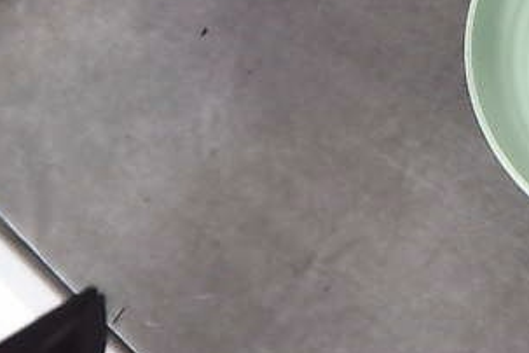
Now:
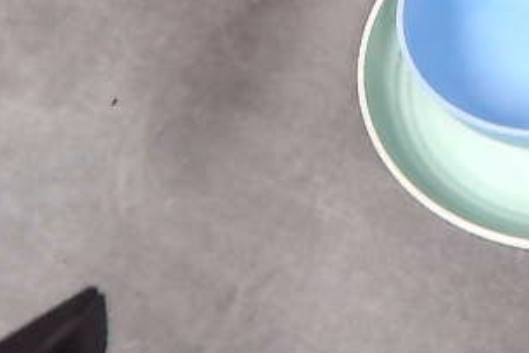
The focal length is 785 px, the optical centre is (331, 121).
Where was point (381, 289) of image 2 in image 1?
[470, 278]
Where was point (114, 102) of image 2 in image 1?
[204, 32]
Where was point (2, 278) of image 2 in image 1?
[85, 208]
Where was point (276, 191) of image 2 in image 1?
[365, 151]
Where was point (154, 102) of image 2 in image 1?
[244, 36]
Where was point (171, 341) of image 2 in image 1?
[244, 300]
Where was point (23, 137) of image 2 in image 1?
[112, 61]
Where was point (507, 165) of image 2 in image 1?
out of view
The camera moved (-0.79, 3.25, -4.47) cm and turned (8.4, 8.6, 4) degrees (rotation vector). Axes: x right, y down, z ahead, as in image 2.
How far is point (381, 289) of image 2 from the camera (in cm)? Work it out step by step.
In image 1: (470, 278)
Lens distortion: small
Without the rotation = (470, 278) rotated by (-8.4, -8.6, -4) degrees = (369, 392)
Parallax in y = 392 - 289 = 103 px
Pixels from centre = 392 - 121 = 271 px
Depth = (focal length · move down - pixels from centre · move ahead) / parallax = (785 · 3.25 - 271 · (-4.47)) / 103 = (2551.25 - (-1211.37)) / 103 = 3762.62 / 103 = 36.5 cm
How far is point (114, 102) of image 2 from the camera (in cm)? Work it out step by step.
In image 1: (204, 32)
Lens distortion: small
Without the rotation = (204, 32) rotated by (-8.4, -8.6, -4) degrees = (78, 160)
Parallax in y = 160 - 102 = 58 px
Pixels from centre = 160 - 121 = 39 px
Depth = (focal length · move down - pixels from centre · move ahead) / parallax = (785 · 3.25 - 39 · (-4.47)) / 58 = (2551.25 - (-174.33)) / 58 = 2725.58 / 58 = 47.0 cm
